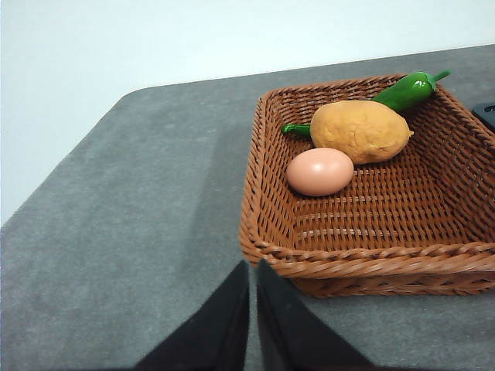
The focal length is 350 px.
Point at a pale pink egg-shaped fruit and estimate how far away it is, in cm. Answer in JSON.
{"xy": [321, 171], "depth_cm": 30.1}
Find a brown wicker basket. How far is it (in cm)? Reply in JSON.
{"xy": [271, 233], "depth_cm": 24.9}
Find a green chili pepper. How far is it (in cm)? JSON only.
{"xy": [406, 90], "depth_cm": 36.3}
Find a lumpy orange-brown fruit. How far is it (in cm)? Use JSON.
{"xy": [360, 130], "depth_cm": 32.1}
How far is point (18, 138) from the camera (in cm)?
78.4
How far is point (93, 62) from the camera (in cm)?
70.3
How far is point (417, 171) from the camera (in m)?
0.34
